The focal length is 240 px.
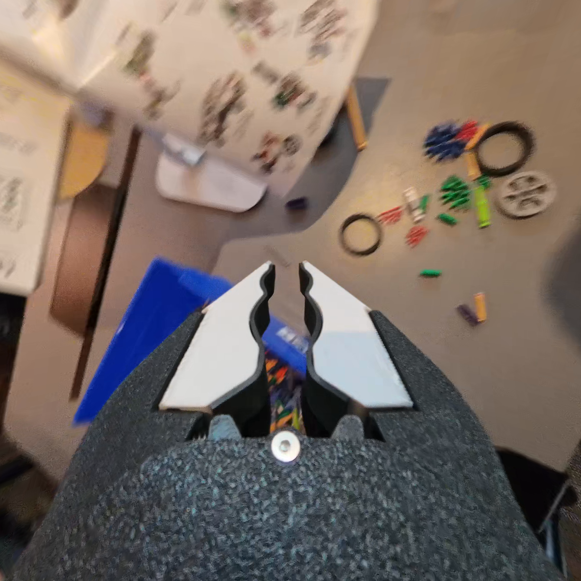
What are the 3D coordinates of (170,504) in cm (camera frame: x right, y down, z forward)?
(-2.1, 3.8, 4.3)

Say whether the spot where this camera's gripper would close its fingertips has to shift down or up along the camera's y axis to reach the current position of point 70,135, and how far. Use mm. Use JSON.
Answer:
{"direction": "up", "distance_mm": 83}

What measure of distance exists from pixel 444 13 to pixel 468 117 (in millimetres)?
105

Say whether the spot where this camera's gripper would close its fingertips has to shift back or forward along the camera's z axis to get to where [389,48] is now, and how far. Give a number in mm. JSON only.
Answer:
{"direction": "forward", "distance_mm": 100}

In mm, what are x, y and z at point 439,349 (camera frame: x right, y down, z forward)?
(149, 59, 243)

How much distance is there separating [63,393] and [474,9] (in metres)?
0.743

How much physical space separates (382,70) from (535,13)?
127 mm

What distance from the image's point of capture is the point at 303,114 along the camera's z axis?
179mm

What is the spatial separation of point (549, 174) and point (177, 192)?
401mm

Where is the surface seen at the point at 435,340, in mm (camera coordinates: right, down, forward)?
(145, 50, 244)

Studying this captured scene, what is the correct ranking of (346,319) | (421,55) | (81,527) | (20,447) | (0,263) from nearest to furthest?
(81,527)
(346,319)
(0,263)
(421,55)
(20,447)

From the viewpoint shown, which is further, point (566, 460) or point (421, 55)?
point (421, 55)

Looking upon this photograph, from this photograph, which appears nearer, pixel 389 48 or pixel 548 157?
pixel 548 157

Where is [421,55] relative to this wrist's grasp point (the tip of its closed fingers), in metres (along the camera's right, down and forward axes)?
(0.131, -0.218, 0.091)

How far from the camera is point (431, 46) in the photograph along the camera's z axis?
9.43 inches

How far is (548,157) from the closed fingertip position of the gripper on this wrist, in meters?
0.255

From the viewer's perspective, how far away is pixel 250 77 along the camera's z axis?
160mm

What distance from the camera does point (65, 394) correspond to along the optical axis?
0.420 meters

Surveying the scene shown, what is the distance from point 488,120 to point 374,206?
0.121m

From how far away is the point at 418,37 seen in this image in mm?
243

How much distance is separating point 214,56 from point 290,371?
28.0cm

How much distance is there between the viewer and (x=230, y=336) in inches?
3.29

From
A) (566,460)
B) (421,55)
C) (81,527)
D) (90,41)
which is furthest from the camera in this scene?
(421,55)

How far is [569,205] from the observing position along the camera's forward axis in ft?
0.689

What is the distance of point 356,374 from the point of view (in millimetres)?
71

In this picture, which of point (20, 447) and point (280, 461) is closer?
point (280, 461)

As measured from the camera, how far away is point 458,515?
0.138 ft
